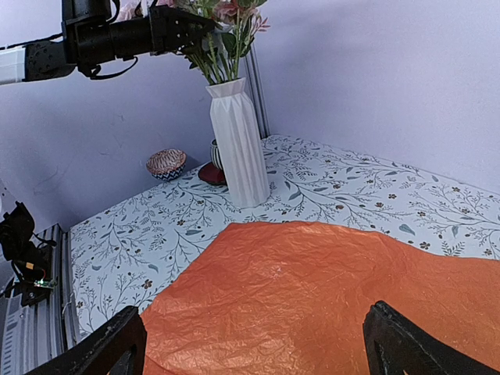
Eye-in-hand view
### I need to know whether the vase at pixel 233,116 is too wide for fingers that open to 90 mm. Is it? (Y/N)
N

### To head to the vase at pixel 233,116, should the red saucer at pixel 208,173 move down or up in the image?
up

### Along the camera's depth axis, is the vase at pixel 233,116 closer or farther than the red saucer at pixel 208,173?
closer

